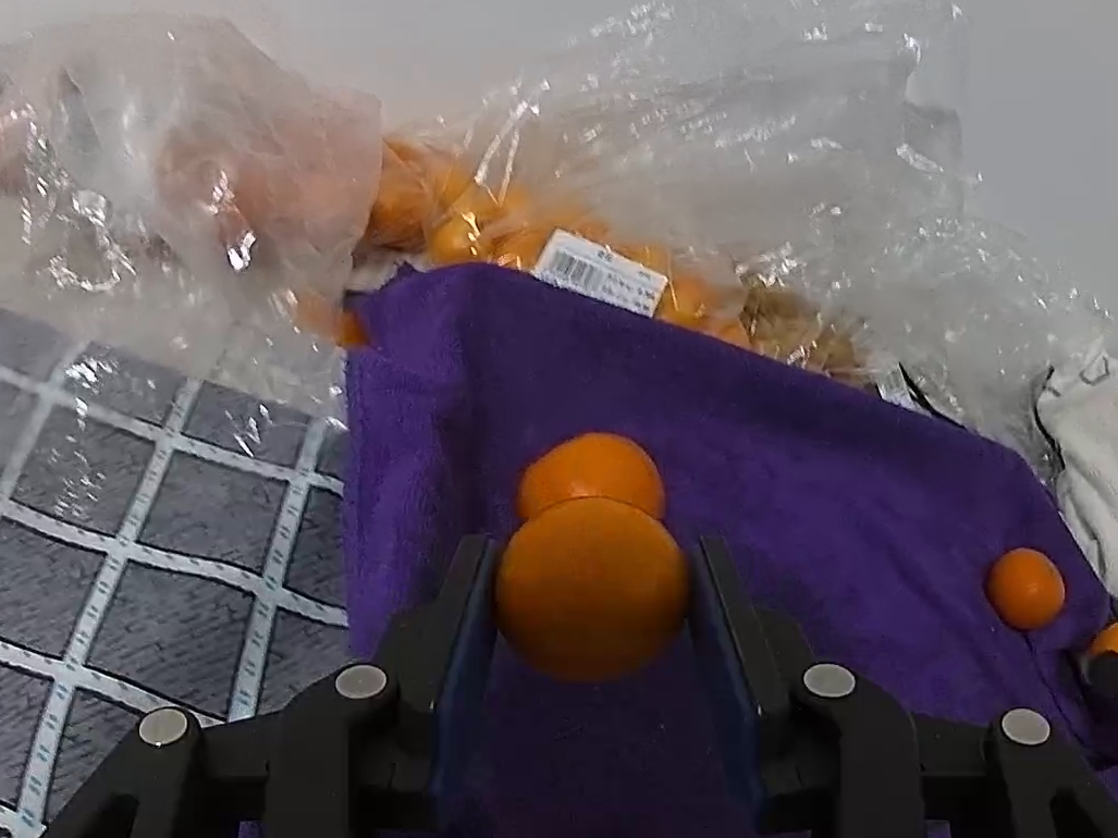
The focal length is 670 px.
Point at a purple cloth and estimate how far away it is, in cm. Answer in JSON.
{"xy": [865, 520], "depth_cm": 28.2}
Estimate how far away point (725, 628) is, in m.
0.09
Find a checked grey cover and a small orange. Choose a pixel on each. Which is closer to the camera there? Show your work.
Checked grey cover: at (134, 540), depth ≈ 14.0 cm
Small orange: at (593, 466), depth ≈ 18.1 cm
Depths: 14.0 < 18.1
Closer to the camera: checked grey cover
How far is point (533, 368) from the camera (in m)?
0.25
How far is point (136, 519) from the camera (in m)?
0.14
